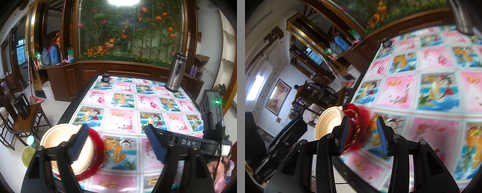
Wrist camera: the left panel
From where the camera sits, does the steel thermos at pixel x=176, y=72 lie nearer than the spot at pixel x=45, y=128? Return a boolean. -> true
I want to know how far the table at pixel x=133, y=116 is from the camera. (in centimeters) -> 40.6 cm, roughly.
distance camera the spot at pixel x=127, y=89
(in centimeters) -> Close to 59.2 cm.
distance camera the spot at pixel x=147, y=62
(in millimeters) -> The camera is 1291 mm from the spot at pixel x=147, y=62.
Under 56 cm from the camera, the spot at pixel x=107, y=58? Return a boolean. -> false
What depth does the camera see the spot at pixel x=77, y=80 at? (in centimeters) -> Roughly 147.6 cm from the viewpoint.
